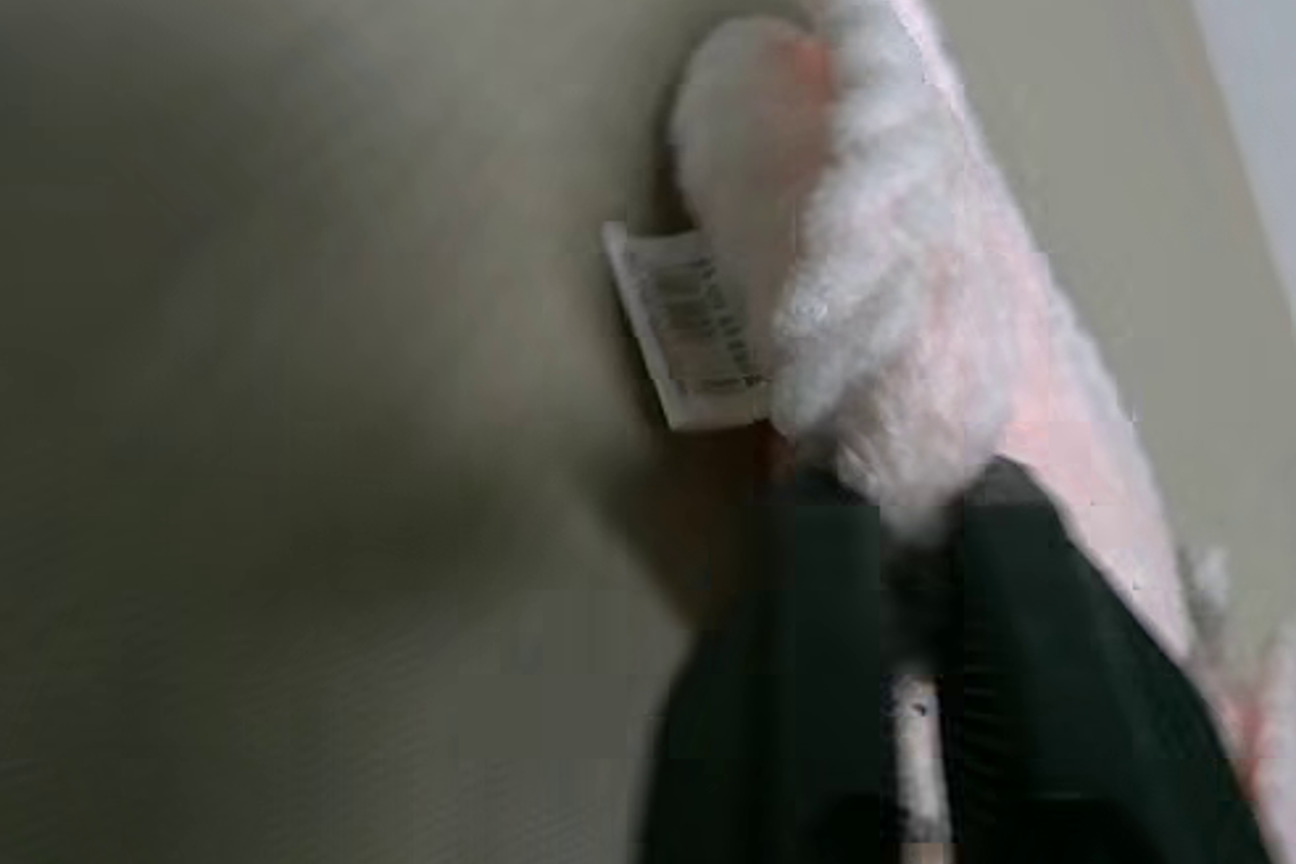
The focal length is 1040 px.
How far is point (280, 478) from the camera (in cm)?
8.2
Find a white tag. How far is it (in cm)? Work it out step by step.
Location: (694, 325)
Endpoints: (635, 342), (725, 304)
Size in pixels = √((725 − 635)² + (342 − 304)²) = 98 px
Physical size ≈ 1.1 cm
Distance = focal length × physical size ÷ size in pixels = 1040 × 1.1 ÷ 98 = 11.7 cm
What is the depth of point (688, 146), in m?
0.13
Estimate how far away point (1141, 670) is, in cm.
7.0
